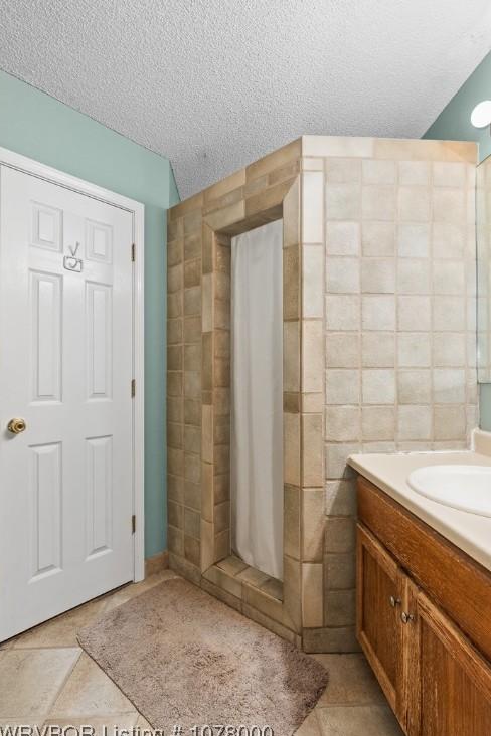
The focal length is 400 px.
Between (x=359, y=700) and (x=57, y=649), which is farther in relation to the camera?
(x=57, y=649)

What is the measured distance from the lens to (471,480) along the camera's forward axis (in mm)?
1314

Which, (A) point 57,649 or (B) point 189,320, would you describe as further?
(B) point 189,320

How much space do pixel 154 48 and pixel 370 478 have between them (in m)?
1.89

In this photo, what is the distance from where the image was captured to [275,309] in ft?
6.38

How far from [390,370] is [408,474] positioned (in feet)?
1.51

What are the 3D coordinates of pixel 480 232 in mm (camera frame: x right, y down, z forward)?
(980, -565, 1643)

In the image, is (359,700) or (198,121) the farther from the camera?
(198,121)

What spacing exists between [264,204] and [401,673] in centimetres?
178

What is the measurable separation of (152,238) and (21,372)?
1.06 meters

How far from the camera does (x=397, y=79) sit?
5.75ft

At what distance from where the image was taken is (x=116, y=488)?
2153 mm

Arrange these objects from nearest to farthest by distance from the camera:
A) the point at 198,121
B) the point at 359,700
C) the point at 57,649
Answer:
the point at 359,700 < the point at 57,649 < the point at 198,121

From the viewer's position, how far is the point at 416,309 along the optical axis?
1.64 m

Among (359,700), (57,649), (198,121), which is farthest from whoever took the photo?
(198,121)

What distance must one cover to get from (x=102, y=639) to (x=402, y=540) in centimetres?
140

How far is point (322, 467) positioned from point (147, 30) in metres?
1.85

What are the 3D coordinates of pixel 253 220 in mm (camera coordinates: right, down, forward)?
(37, -713, 1917)

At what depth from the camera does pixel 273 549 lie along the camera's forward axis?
1952 mm

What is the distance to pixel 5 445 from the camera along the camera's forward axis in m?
1.74

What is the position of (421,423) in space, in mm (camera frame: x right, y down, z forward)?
(732, 232, 1641)

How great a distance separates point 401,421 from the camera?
164cm

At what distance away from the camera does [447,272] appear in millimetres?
1647
